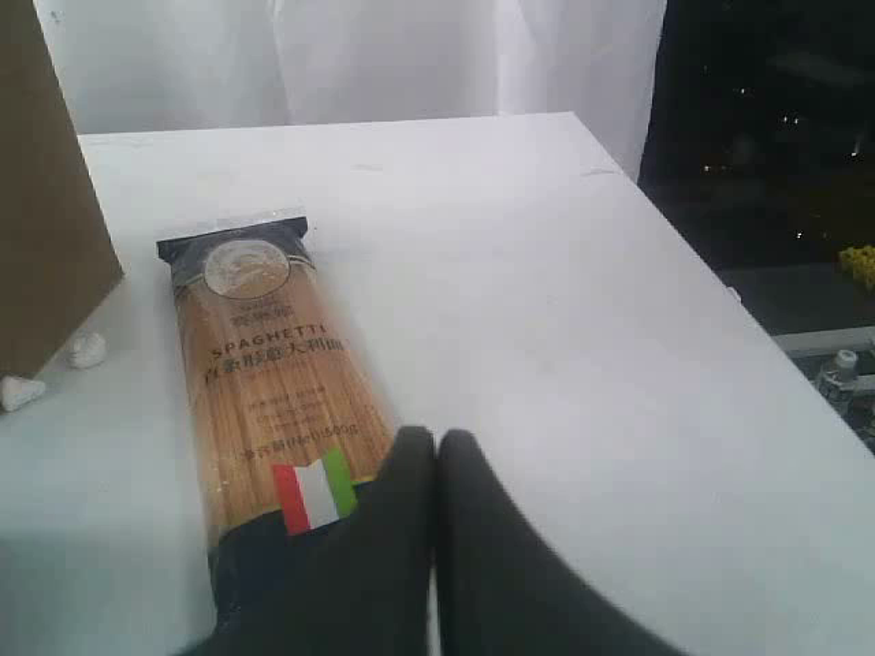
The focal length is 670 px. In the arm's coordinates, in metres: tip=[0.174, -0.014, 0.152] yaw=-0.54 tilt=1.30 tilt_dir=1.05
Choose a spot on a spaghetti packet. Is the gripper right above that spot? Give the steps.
Spaghetti packet: pixel (267, 371)
Going straight down, the gripper lands: below the image
Error right in the image ≈ -0.091 m
Error up in the image ≈ 0.177 m
Image right, in the arm's axes = (cos(yaw), sin(yaw)) = (cos(-0.54), sin(-0.54)) = (0.858, -0.514)
Image up, in the arm's axes = (-sin(yaw), cos(yaw)) = (0.514, 0.858)
Move = error right × image right + error up × image up = -0.091 × (0.858, -0.514) + 0.177 × (0.514, 0.858) = (0.013, 0.199) m
New position = tip + move = (0.174, -0.014) + (0.013, 0.199) = (0.187, 0.185) m
Distance to move = √(0.013² + 0.199²) = 0.199 m
Lined up (within 0.02 m)? 0.199 ≥ 0.02, so no
